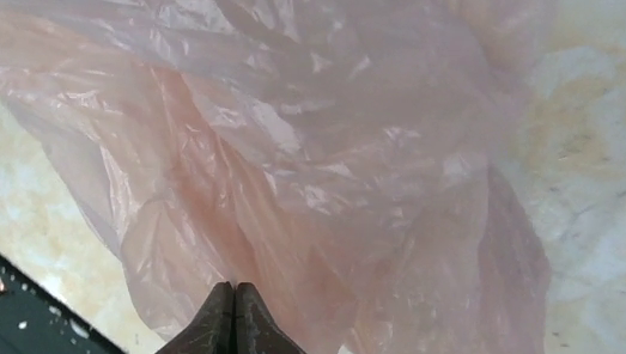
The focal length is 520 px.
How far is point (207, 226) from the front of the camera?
0.215 meters

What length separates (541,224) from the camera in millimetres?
225

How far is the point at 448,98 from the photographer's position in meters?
0.220

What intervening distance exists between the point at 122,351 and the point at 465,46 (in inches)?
9.01

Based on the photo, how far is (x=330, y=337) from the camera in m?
0.224

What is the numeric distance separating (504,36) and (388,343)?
13.8 cm

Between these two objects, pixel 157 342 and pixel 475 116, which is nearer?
pixel 475 116

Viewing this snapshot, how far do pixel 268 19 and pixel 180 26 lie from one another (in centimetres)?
4.0

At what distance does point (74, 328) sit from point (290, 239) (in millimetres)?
148

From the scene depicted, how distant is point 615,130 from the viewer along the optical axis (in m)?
0.217

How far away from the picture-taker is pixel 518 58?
22.1 centimetres

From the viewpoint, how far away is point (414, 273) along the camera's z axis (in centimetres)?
22.8

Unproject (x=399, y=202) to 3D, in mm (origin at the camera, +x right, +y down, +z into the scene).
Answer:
(36, 11, 224)

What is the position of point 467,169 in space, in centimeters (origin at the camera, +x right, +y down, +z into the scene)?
(6.3, -0.3, 22.4)

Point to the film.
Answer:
(280, 110)

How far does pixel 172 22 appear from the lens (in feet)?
0.749

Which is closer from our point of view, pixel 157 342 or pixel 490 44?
pixel 490 44
